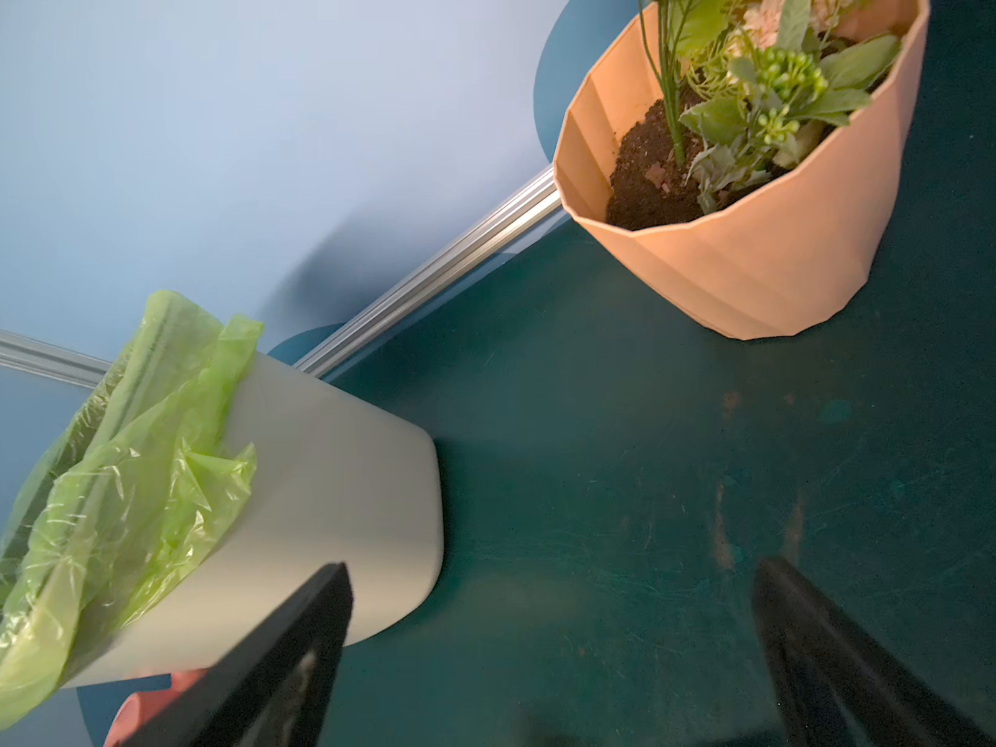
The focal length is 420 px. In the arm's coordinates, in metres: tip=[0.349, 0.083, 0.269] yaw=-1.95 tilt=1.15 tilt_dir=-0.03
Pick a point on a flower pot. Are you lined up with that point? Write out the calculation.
Flower pot: at (767, 266)
Spot straight below the gripper: (774, 607)
Offset right in the image ≈ 0.064 m
Offset up in the image ≈ 0.146 m
Image right, in the arm's axes = (cos(yaw), sin(yaw)) = (cos(-1.95), sin(-1.95)) = (-0.370, -0.929)
Image up, in the arm's axes = (-sin(yaw), cos(yaw)) = (0.929, -0.370)
Move = offset right × image right + offset up × image up = 0.064 × (-0.370, -0.929) + 0.146 × (0.929, -0.370) = (0.112, -0.113) m
Target = tip + move = (0.349, 0.083) + (0.112, -0.113) = (0.461, -0.030) m
Length of the move = √(0.112² + (-0.113)²) = 0.159 m
Lined up (within 0.02 m)? 0.159 ≥ 0.02, so no
